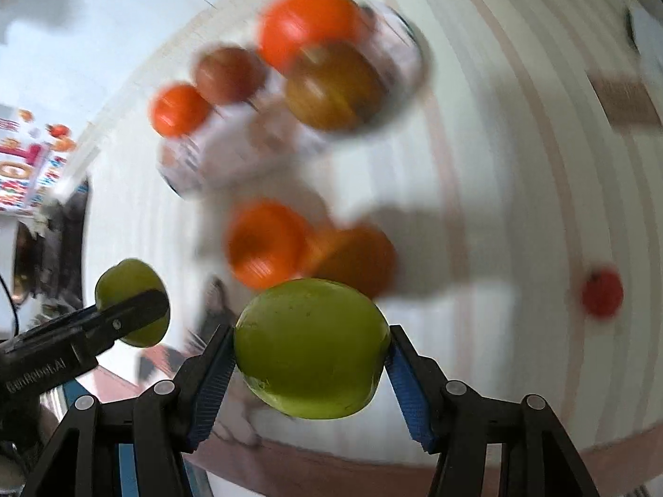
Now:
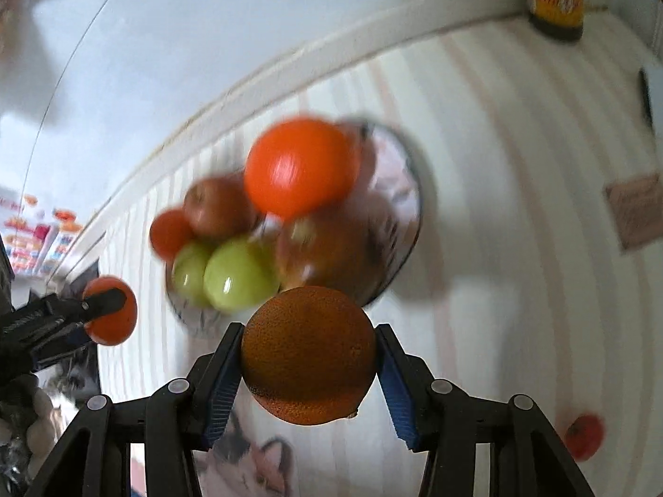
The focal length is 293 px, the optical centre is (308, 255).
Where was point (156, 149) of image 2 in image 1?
[160, 49]
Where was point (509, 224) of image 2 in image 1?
[502, 88]
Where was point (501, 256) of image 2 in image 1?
[496, 112]
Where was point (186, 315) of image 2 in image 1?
[182, 185]
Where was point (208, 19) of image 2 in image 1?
out of view
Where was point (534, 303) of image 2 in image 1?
[531, 155]
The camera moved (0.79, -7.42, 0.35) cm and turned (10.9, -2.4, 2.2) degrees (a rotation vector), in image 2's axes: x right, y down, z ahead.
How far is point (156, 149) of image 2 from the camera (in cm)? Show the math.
In image 1: (160, 49)
Lens distortion: too large to triangulate
Depth: about 36.4 cm
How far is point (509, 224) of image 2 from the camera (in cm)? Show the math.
In image 1: (502, 88)
Lens distortion: too large to triangulate
Depth: about 16.0 cm
